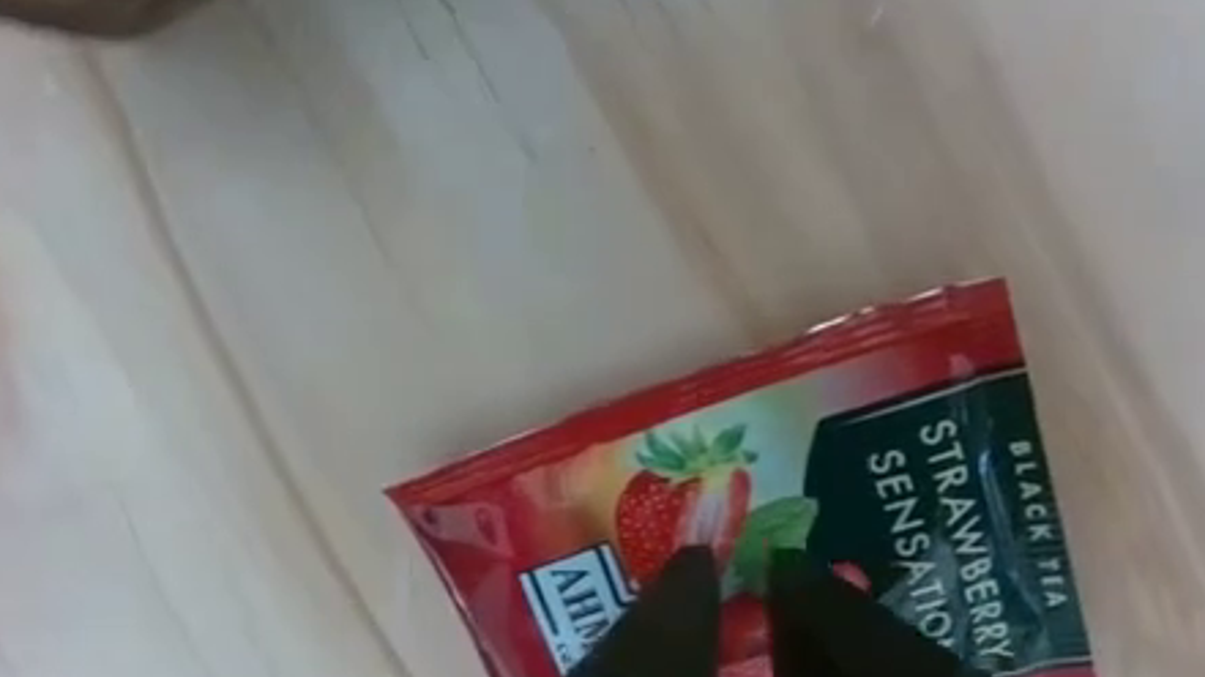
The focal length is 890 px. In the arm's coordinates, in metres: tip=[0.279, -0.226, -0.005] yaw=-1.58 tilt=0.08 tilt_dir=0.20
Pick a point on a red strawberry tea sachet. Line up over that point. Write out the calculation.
Red strawberry tea sachet: pixel (875, 517)
Going straight down, the gripper lands at: (741, 563)
Gap right in the image ≈ 0.015 m
Gap up in the image ≈ 0.009 m
Image right, in the arm's axes = (cos(yaw), sin(yaw)) = (cos(-1.58), sin(-1.58)) = (-0.009, -1.000)
Image up, in the arm's axes = (-sin(yaw), cos(yaw)) = (1.000, -0.009)
Move = gap right × image right + gap up × image up = 0.015 × (-0.009, -1.000) + 0.009 × (1.000, -0.009) = (0.009, -0.015) m
Target = tip + move = (0.279, -0.226) + (0.009, -0.015) = (0.288, -0.241) m
Length of the move = √(0.009² + (-0.015)²) = 0.017 m
Lined up to begin with (within 0.02 m)? 0.017 < 0.02, so yes
